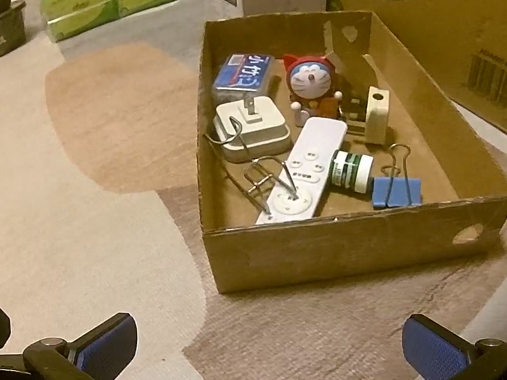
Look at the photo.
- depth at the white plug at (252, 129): 353mm.
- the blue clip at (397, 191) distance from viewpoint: 318mm.
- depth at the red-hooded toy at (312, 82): 362mm.
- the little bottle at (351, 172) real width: 33mm.
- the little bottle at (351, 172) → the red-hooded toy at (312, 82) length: 104mm.
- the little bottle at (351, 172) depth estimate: 317mm.
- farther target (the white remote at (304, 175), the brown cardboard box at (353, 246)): The white remote.
